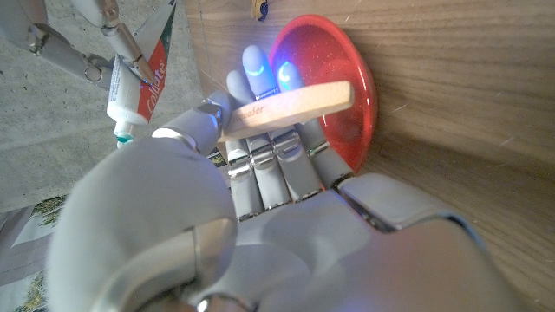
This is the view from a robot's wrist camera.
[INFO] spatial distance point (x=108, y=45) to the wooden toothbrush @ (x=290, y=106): 92.1 centimeters
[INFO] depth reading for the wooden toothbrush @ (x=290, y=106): 11.0 centimeters
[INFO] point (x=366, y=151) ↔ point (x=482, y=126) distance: 7.2 centimeters
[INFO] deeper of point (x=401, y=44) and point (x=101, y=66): point (x=101, y=66)
